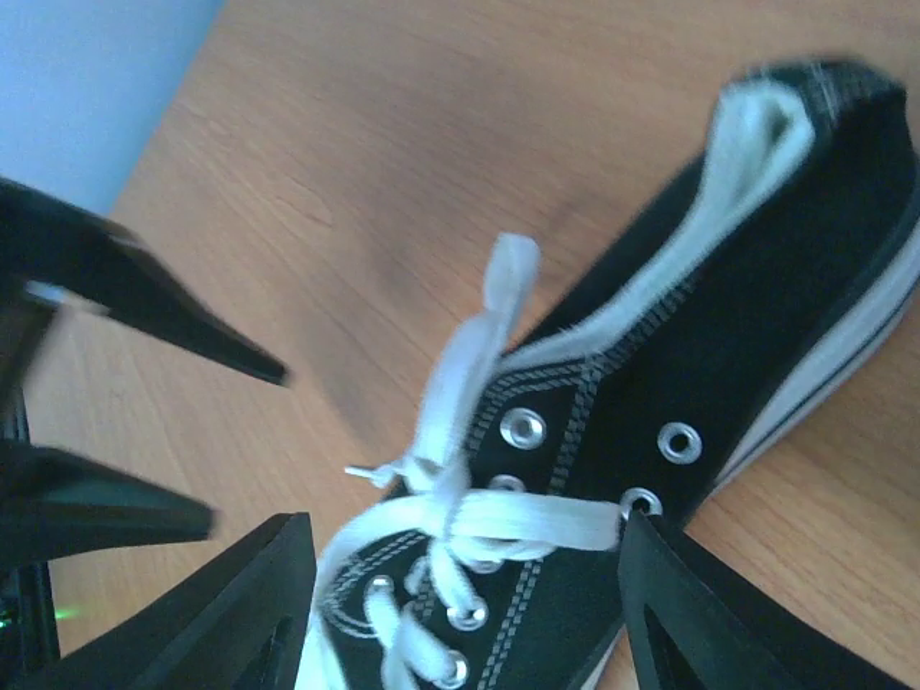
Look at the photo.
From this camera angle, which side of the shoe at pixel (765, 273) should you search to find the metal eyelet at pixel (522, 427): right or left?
left
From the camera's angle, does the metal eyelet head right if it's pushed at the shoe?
yes
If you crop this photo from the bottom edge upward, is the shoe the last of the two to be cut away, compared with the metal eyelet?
yes
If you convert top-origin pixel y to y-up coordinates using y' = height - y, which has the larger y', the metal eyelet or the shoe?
the shoe
